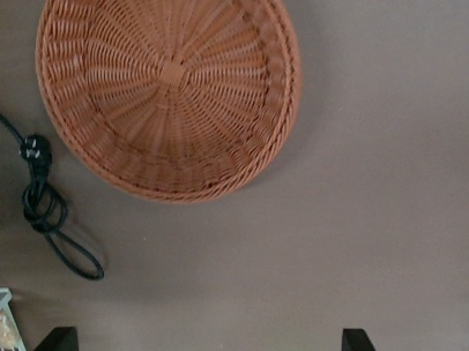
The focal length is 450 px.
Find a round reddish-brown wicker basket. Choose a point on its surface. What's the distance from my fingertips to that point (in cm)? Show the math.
Where the fingertips would meet: pixel (213, 335), depth ≈ 16.3 cm
Round reddish-brown wicker basket: pixel (168, 58), depth ≈ 51.2 cm
Forward = object depth - fingertip depth = 51.2 - 16.3 = 34.9 cm
Right of the fingertips ≈ -7.8 cm
Down from the fingertips ≈ -20.6 cm
Distance = √(forward² + right² + down²) = √(34.9² + (-7.8)² + (-20.6)²) = 41.3 cm
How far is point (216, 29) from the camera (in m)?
0.495
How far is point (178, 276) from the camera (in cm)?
65.6
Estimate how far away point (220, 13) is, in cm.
48.9
